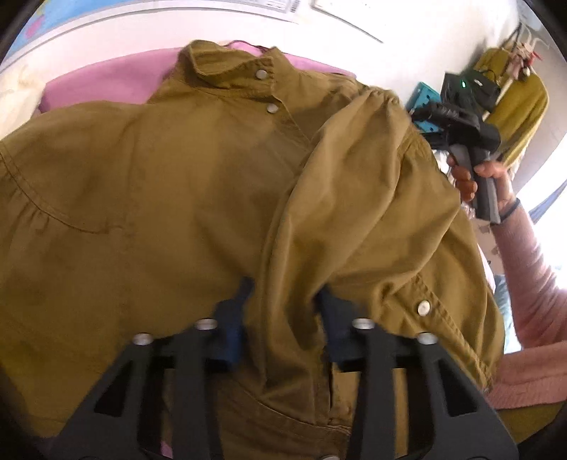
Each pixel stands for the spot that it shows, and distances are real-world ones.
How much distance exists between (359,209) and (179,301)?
4.65 inches

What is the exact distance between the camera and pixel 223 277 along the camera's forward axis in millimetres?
126

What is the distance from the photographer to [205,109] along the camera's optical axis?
195 millimetres

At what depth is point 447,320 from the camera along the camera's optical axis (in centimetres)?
12.4

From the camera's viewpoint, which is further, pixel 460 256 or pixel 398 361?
pixel 460 256

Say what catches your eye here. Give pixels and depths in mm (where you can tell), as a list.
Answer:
- olive-green snap-button shirt [177, 176]
- pink cloth [106, 81]
- teal box [422, 95]: 521 mm

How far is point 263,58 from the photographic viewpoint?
18.1cm

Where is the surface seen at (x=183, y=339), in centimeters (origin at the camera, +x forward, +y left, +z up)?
(6.7, 3.5, -4.0)

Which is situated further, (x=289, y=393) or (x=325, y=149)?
(x=325, y=149)

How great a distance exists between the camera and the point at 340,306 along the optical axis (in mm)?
90

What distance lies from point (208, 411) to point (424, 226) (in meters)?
0.162

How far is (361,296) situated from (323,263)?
0.120 ft

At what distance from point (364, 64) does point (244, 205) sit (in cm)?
49.0

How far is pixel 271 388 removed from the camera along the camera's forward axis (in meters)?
0.092

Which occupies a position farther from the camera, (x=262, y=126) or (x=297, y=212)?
(x=262, y=126)

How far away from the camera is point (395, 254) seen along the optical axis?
0.132m

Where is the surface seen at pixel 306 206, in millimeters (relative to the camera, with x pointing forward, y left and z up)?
(116, -14, 12)

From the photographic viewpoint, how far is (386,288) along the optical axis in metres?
0.127
